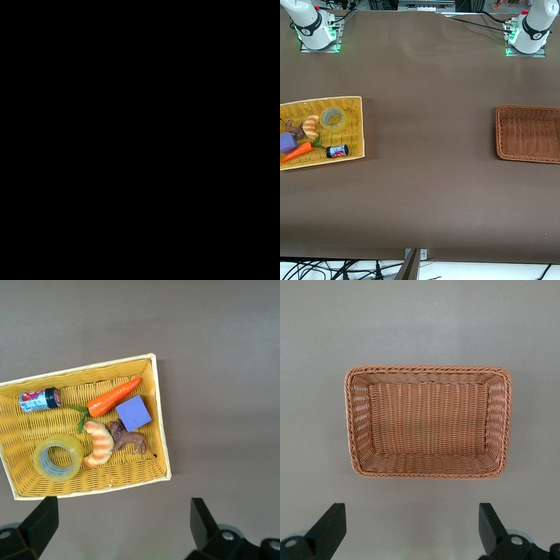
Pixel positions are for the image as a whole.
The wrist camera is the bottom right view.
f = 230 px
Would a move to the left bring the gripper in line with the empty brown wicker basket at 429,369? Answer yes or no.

no

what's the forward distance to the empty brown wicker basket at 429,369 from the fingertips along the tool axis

11.8 inches

